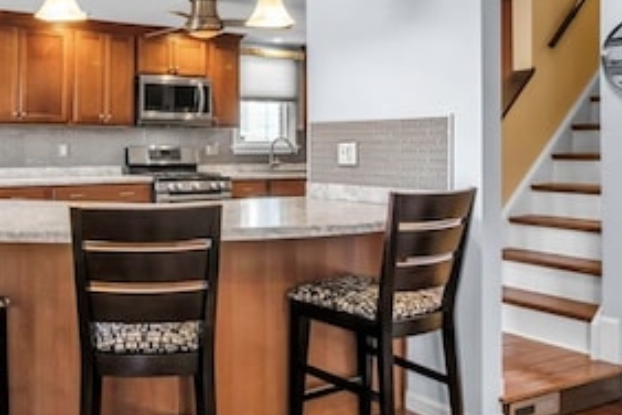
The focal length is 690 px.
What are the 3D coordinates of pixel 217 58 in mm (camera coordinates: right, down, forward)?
(-897, -1418, 6448)

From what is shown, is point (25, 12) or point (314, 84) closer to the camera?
point (314, 84)

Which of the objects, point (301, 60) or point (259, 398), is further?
point (301, 60)

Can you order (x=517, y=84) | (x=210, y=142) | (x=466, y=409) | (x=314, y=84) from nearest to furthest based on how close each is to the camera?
1. (x=466, y=409)
2. (x=314, y=84)
3. (x=517, y=84)
4. (x=210, y=142)

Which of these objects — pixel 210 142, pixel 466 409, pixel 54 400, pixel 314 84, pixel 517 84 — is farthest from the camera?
pixel 210 142

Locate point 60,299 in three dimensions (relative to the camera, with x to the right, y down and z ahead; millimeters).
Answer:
(-899, 334, 2372)

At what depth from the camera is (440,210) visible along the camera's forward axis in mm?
2463

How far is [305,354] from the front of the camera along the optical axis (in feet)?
8.89

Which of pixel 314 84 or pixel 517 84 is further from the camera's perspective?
pixel 517 84

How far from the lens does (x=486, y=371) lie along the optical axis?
3.01 meters

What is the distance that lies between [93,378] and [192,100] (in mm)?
4537

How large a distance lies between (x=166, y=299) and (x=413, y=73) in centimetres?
172

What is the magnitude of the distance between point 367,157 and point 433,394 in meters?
1.07

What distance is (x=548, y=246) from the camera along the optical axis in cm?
431

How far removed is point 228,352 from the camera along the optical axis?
2582 mm

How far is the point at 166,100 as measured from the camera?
6035mm

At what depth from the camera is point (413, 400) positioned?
10.7 ft

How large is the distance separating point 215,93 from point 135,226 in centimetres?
477

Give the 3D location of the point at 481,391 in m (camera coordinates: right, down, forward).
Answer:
(0.64, 0.72, 3.00)

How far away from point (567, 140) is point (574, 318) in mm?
1519

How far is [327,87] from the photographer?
357 centimetres

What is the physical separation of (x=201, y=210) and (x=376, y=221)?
0.94 m

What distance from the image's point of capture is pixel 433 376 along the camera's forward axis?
264 cm
